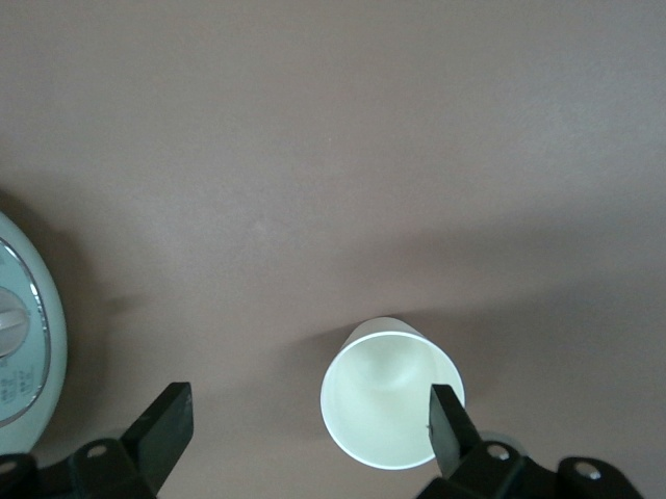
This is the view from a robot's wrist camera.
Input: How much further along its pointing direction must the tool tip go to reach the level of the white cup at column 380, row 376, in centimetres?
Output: 12.8 centimeters
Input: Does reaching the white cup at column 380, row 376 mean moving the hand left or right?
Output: Right
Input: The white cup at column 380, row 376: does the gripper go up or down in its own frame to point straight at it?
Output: Down
